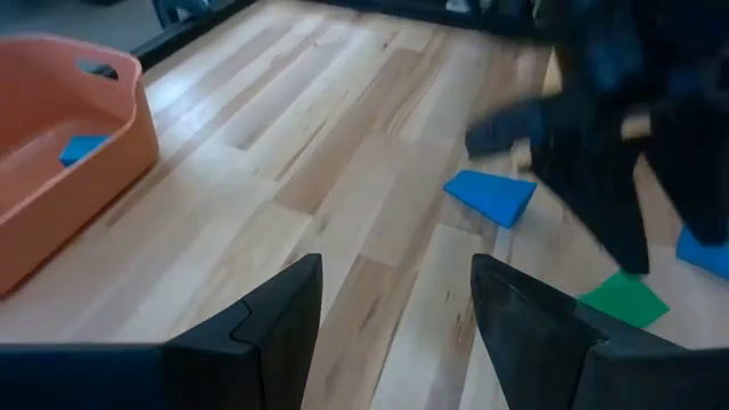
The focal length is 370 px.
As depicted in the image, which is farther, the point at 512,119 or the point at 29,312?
the point at 29,312

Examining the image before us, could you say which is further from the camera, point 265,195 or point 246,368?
point 265,195

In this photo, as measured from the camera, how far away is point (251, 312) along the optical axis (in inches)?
2.72

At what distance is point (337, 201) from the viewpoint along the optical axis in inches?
11.36

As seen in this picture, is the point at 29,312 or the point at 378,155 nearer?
the point at 29,312

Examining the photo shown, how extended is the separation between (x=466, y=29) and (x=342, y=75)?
0.204 meters

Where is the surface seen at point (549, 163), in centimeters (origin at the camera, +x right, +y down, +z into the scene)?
(9.8, -2.4, 19.7)

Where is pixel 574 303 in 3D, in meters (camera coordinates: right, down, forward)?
(0.042, 0.019, 0.074)

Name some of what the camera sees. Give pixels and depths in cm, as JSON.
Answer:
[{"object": "blue wedge", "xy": [492, 194], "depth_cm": 27.2}]

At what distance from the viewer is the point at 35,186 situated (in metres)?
0.290

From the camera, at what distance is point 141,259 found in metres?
0.251

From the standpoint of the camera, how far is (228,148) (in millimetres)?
330

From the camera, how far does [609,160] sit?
17.2 centimetres

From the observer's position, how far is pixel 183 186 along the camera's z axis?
29.7 centimetres

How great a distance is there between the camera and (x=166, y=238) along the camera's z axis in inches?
10.37

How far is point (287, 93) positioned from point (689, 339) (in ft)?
1.249

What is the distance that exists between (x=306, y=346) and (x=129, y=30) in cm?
310.9

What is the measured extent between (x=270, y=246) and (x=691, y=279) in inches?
11.28
